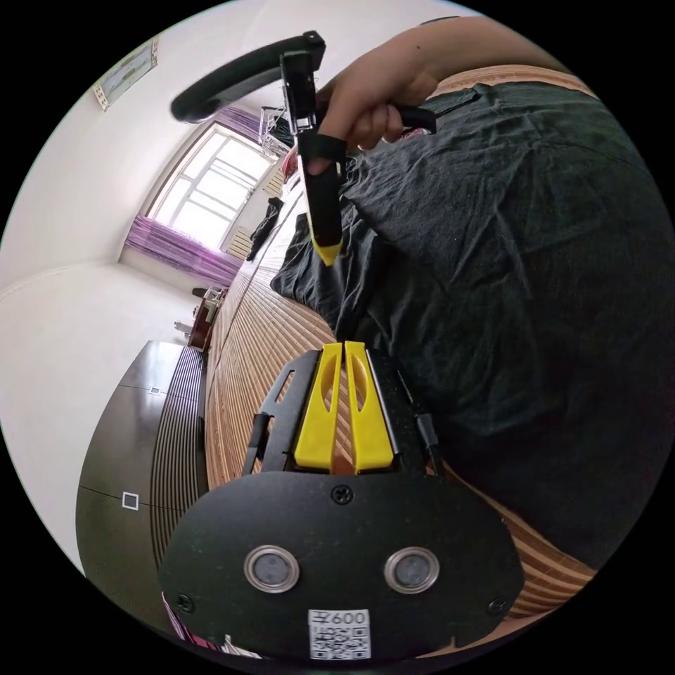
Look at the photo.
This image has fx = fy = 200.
[request] How far does the camera sit from the spot at pixel x=512, y=282?
[reply] ~0.123 m
[request] Could you figure out which of the spot at pixel x=435, y=216 and the spot at pixel x=266, y=188 is farther away?
[reply] The spot at pixel x=266, y=188
[request] does the spot at pixel x=463, y=201 sit closer to the lens than the spot at pixel x=466, y=455 does
[reply] No
[request] Straight-line distance, the spot at pixel x=463, y=201 to the spot at pixel x=434, y=380?
[reply] ~0.210 m
[request] How far does the camera sit from the spot at pixel x=434, y=380?
[reply] ~0.162 m
